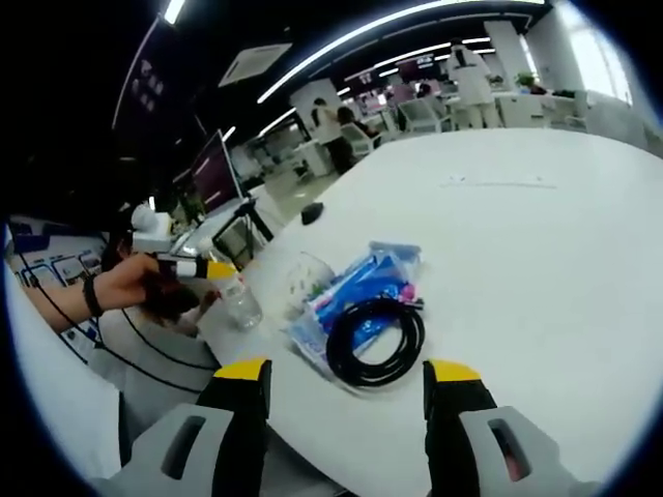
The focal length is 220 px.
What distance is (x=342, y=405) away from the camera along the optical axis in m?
0.204

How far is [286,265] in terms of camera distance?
1.638 feet

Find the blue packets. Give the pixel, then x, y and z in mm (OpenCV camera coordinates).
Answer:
(357, 285), at (23, 36, 291)

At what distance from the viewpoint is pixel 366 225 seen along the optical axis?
0.476m

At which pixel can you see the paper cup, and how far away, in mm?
(307, 278), 323 mm

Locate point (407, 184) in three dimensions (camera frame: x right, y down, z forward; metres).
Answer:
(0.179, -0.198, 0.548)

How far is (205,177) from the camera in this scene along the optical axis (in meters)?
0.651

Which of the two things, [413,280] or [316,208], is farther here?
[316,208]

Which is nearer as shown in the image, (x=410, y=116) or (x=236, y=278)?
(x=236, y=278)

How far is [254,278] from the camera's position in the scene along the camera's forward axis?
525 mm

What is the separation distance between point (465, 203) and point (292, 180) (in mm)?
4480

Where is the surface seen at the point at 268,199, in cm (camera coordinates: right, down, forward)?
(-72.0, -59.3, 206.4)

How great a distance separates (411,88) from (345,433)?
370.4cm

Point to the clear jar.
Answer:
(240, 302)

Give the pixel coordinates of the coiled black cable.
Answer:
(376, 340)

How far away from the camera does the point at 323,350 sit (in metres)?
0.260

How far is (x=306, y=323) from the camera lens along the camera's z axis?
30.2 centimetres

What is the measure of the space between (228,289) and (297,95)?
15.986 feet

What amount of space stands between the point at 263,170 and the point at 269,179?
1.293 ft

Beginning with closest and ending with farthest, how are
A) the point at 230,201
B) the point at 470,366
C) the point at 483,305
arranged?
the point at 470,366 → the point at 483,305 → the point at 230,201

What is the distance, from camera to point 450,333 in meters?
0.215
